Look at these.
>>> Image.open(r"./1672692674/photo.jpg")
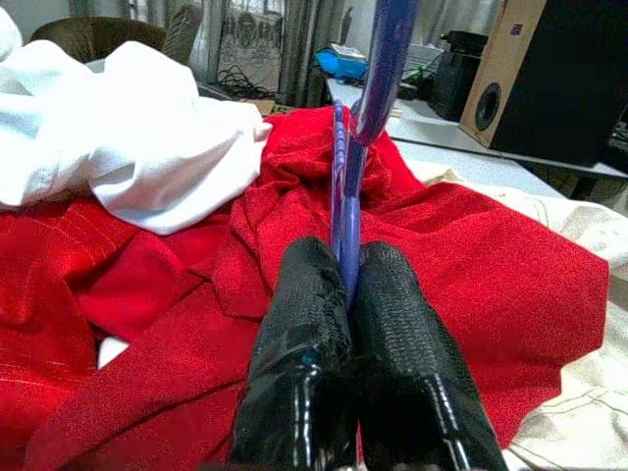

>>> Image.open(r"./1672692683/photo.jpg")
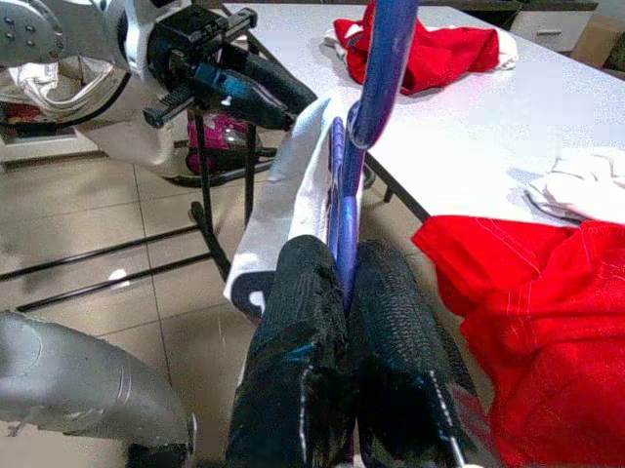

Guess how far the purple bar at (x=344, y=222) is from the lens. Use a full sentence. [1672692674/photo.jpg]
The depth of the purple bar at (x=344, y=222) is 3.2 inches.
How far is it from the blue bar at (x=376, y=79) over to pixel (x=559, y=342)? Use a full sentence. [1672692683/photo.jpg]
The direct distance between the blue bar at (x=376, y=79) and pixel (x=559, y=342) works out to 12.7 inches.
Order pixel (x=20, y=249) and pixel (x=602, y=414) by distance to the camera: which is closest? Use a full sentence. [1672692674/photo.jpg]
Between pixel (x=602, y=414) and pixel (x=20, y=249), the nearer to the camera turns out to be pixel (x=20, y=249).
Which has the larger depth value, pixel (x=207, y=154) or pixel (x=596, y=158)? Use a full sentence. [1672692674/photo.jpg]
Ranking pixel (x=207, y=154) and pixel (x=596, y=158) by depth, the farther comes out as pixel (x=596, y=158).
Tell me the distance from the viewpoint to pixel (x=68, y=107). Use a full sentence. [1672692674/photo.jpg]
In camera coordinates, pixel (x=68, y=107) has a depth of 8.9 inches.
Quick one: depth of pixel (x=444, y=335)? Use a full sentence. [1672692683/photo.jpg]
Pixel (x=444, y=335) has a depth from the camera of 2.5 inches.
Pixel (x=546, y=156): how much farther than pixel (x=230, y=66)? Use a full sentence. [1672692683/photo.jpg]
The distance from the camera to pixel (x=546, y=156) exceeds that to pixel (x=230, y=66) by 10.3 inches.
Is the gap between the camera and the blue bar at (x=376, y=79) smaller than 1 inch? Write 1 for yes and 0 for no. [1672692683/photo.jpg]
0
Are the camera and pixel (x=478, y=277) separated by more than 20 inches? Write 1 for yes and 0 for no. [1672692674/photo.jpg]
0
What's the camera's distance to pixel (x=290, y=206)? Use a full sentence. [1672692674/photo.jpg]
The z-distance from the camera to pixel (x=290, y=206) is 10.1 inches.
